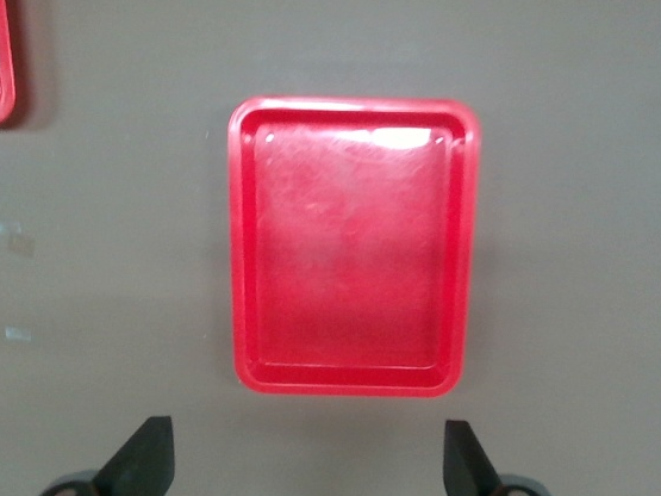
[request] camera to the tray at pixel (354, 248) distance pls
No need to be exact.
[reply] 0.54 m.
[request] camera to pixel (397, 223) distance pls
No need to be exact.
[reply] 0.53 m.
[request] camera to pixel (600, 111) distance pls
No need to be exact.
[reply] 0.50 m.
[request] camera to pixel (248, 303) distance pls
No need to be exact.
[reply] 0.53 m.
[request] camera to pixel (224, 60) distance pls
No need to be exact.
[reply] 0.51 m.
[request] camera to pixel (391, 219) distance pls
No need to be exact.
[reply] 0.53 m.
